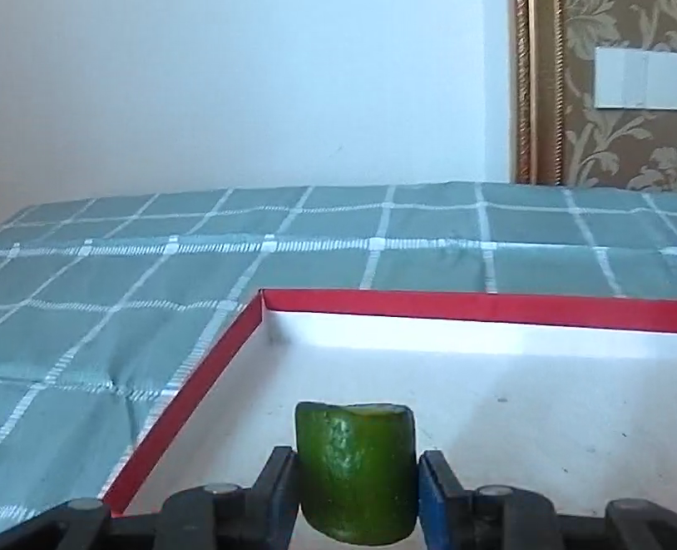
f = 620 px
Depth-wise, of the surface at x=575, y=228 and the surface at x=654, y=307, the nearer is the surface at x=654, y=307.
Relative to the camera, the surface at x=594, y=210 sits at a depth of 551 mm.
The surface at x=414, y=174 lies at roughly 909 mm from the camera.
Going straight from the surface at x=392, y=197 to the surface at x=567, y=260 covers 211 mm.
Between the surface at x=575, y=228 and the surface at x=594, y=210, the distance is 60 mm.
